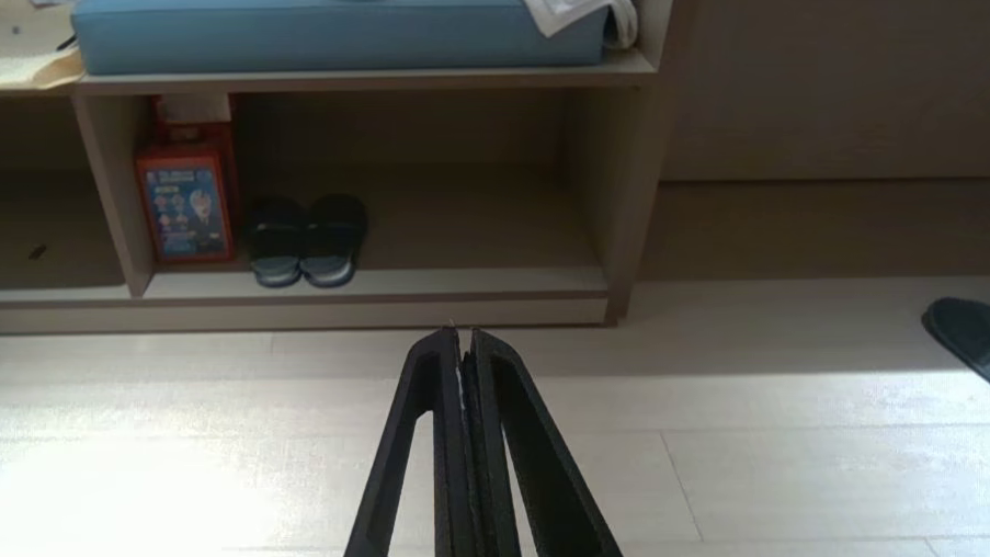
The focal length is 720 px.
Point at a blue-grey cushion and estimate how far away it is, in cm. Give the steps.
Location: (156, 25)
Opposite edges: (75, 27), (603, 27)
Apparent span = 603 - 75 = 528 px
Physical span ~ 69.6 cm
Depth = focal length * physical span / apparent span = 720 * 69.6 / 528 = 94.9 cm
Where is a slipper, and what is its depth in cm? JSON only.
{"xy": [989, 334], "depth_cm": 112.9}
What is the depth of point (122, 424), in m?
1.067
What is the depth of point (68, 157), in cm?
151.7
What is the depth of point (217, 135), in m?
1.212
